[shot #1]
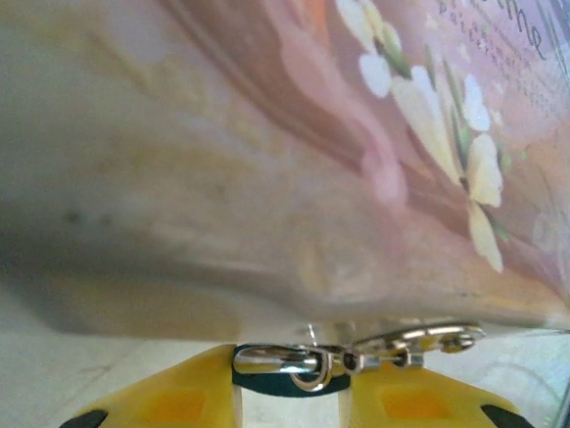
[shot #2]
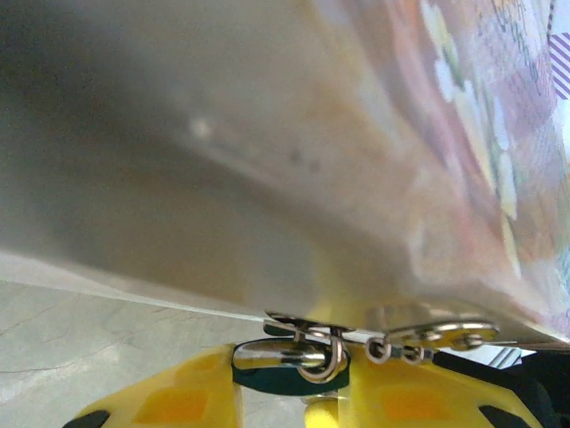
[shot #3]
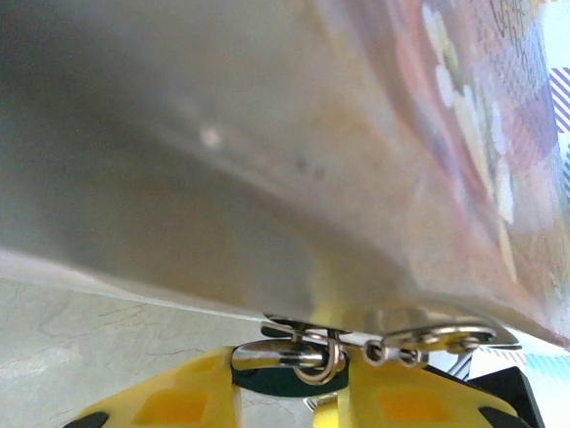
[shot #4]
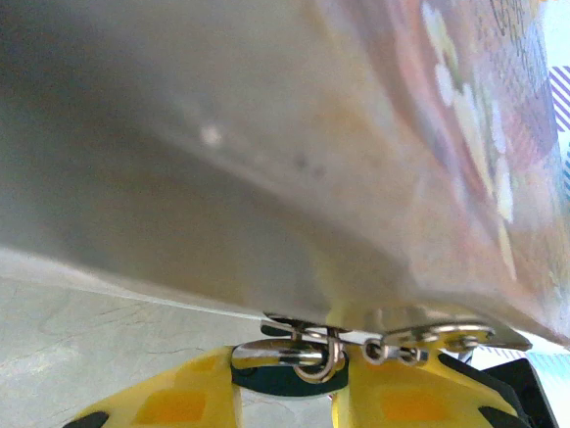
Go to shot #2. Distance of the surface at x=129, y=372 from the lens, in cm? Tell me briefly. 15.5 centimeters.
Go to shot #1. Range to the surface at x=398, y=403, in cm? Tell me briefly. I'd estimate 6.9 centimeters.
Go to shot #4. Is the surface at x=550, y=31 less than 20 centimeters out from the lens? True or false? False.
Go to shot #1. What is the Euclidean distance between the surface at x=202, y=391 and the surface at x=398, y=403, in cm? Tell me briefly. The distance is about 3.6 centimeters.
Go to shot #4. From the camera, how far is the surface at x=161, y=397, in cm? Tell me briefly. Roughly 6.9 centimeters from the viewpoint.
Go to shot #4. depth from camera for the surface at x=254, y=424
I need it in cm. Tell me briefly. Looks like 23.9 centimeters.
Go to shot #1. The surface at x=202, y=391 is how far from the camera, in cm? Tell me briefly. Depth: 6.9 centimeters.
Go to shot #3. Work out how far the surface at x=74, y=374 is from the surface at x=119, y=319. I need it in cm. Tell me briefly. roughly 2.6 centimeters
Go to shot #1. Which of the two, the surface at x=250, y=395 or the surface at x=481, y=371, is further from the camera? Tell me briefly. The surface at x=481, y=371 is further away.
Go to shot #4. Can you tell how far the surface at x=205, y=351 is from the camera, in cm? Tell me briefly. Roughly 19.8 centimeters from the viewpoint.
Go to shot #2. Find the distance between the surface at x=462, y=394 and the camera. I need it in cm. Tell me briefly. The depth is 6.6 centimeters.
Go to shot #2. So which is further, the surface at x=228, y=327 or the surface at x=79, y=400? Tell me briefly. The surface at x=228, y=327 is further.
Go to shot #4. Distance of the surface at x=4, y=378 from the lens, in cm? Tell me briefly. It's 13.2 centimeters away.
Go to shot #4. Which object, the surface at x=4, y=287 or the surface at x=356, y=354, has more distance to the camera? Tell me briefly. Farther: the surface at x=4, y=287
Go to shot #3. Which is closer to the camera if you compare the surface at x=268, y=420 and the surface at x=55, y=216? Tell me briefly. Should be the surface at x=55, y=216.
